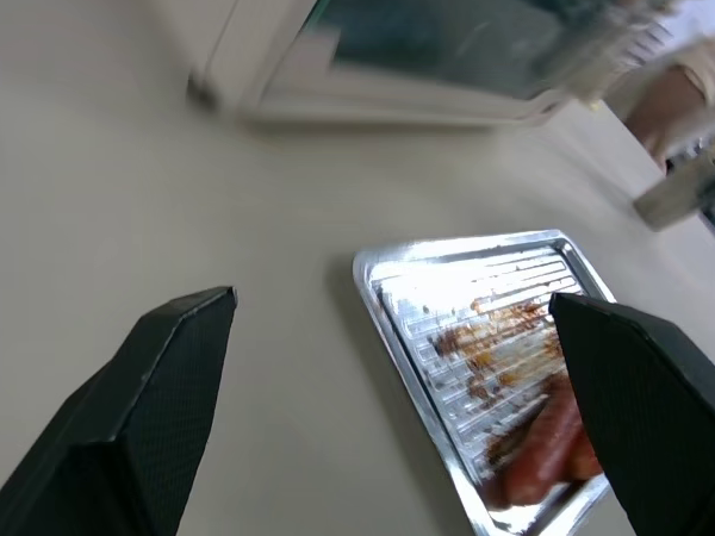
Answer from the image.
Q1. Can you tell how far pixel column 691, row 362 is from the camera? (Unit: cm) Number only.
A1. 6.6

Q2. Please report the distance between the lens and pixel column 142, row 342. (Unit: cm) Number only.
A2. 6.8

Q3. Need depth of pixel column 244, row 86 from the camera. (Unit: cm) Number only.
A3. 19.2

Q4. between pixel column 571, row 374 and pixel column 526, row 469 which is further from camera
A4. pixel column 526, row 469

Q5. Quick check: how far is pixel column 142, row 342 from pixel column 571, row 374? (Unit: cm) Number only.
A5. 7.8

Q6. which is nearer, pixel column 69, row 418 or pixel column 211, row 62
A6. pixel column 69, row 418

